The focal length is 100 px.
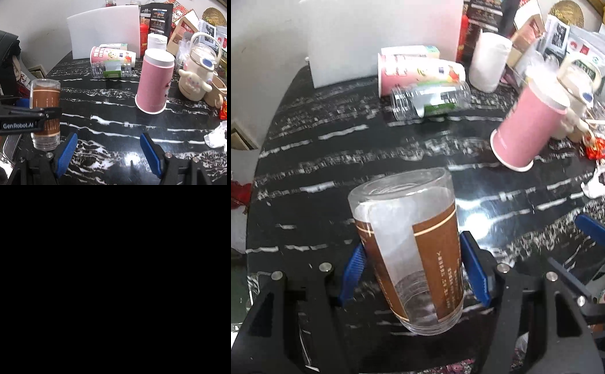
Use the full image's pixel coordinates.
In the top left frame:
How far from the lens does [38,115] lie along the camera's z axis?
0.08 meters

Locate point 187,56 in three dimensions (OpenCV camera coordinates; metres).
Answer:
(0.209, -0.109, 0.228)

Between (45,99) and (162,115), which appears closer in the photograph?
(45,99)

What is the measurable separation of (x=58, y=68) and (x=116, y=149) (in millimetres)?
488

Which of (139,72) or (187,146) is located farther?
(139,72)

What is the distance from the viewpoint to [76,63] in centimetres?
49.2

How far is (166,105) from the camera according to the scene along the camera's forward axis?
0.26 m

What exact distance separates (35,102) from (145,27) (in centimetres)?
46.9

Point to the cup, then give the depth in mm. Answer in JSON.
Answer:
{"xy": [46, 99], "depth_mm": 141}

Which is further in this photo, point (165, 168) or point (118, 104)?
point (118, 104)

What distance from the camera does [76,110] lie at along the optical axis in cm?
27.5

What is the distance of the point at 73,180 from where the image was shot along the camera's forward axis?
0.466 ft

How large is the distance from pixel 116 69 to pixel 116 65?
0.01 meters

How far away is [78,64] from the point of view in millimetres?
478

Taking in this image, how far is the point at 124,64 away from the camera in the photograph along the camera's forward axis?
1.061ft

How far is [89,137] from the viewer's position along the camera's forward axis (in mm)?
215

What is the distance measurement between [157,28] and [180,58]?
0.573 feet

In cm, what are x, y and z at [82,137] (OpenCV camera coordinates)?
(-7.3, 10.2, 21.6)
